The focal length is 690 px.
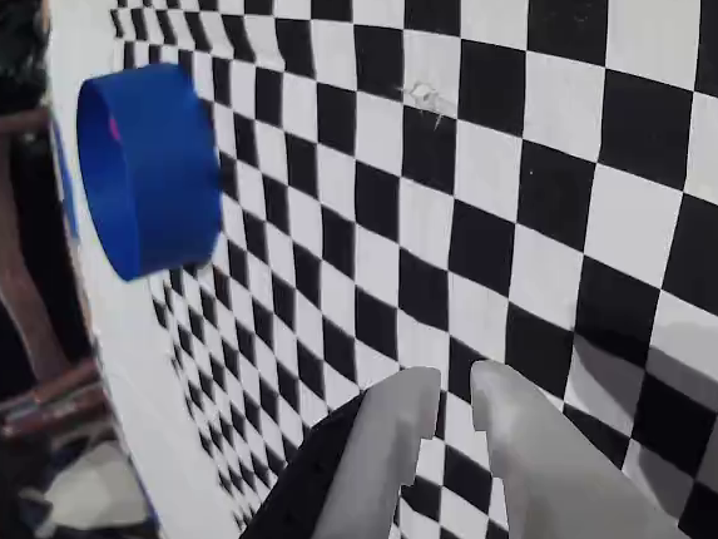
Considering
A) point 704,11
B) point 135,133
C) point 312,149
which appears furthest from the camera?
point 135,133

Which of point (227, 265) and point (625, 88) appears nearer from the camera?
point (625, 88)

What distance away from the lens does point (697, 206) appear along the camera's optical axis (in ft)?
0.372

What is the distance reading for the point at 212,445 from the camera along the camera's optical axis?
0.414m

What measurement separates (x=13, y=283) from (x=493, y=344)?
0.756 metres

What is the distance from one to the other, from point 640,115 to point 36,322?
0.806m

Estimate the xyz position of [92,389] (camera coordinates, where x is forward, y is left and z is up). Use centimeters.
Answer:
(125.4, 54.0, -23.8)

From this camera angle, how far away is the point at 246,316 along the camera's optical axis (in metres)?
0.301

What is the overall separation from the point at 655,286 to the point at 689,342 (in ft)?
0.045

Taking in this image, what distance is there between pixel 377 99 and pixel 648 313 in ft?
0.300

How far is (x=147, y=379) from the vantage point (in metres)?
0.505

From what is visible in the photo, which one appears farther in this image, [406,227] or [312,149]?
[312,149]

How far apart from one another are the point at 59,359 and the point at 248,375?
1.864ft

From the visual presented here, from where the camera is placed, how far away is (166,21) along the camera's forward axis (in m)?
0.287

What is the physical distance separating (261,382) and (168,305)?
115mm

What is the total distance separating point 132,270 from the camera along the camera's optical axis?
0.322m

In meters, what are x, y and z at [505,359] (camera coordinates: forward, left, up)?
(0.170, -0.037, -0.023)

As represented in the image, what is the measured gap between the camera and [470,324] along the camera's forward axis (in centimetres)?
17.7

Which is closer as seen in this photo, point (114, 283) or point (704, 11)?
point (704, 11)

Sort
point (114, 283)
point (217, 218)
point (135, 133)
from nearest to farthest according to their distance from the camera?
point (135, 133) → point (217, 218) → point (114, 283)

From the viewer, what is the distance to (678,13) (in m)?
0.103

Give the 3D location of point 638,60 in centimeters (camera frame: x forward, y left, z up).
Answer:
(11.4, -5.1, 3.9)

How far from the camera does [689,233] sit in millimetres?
117
